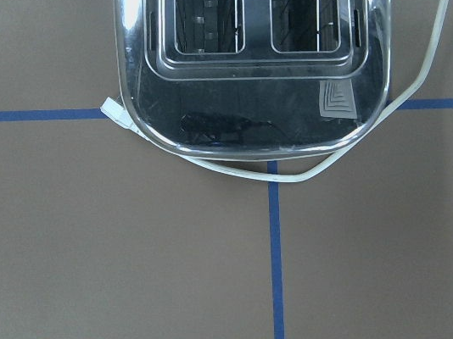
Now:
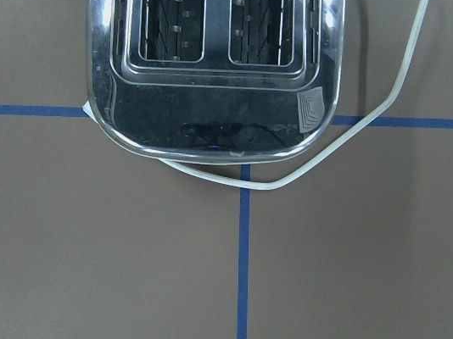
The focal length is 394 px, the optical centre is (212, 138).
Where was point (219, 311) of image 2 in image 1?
[254, 309]
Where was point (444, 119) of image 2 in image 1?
out of view
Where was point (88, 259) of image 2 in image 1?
[116, 265]
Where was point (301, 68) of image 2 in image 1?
[349, 52]
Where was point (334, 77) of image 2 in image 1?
[383, 61]
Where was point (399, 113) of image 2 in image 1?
[425, 94]
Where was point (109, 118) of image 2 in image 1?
[147, 118]
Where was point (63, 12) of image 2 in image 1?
[71, 10]
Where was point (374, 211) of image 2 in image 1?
[406, 197]
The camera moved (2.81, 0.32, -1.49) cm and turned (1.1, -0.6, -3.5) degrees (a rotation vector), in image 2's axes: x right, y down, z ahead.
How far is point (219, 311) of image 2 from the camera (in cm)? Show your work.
Same point in image 1: (254, 309)
Lens distortion: small
Without the rotation = (254, 309) rotated by (-1.1, 0.6, 3.5) degrees = (248, 321)
Parallax in x = 248 − 219 = 29 px
Pixels from centre = 248 − 212 = 36 px
Depth = (focal length × move right − pixels from centre × move ahead) ÷ parallax = (394 × 2.81 − 36 × (-1.49)) ÷ 29 = (1107.14 − (-53.64)) ÷ 29 = 1160.78 ÷ 29 = 40.0 cm
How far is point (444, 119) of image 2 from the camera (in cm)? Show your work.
Same point in image 1: out of view, so can't triangulate
Estimated depth ≈ 42.1 cm
